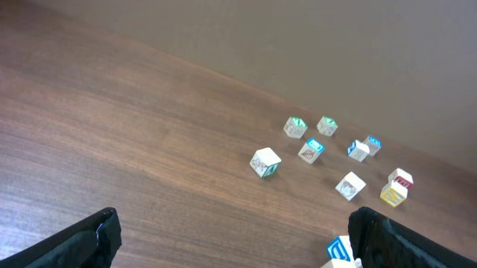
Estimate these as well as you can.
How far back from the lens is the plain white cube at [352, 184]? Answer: 0.390 metres.
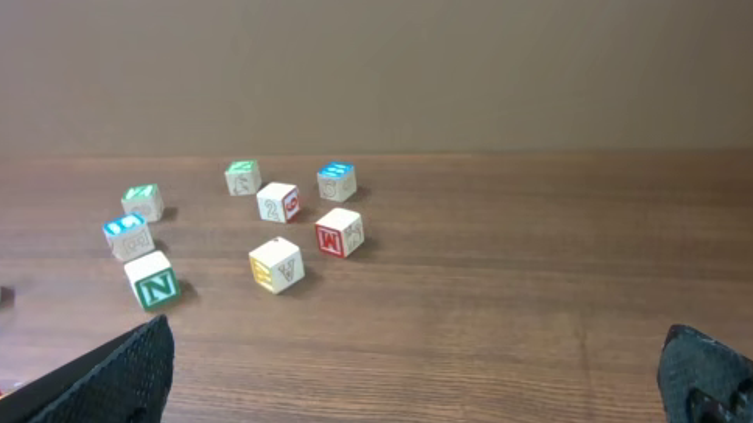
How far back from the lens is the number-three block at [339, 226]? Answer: 0.438 metres.
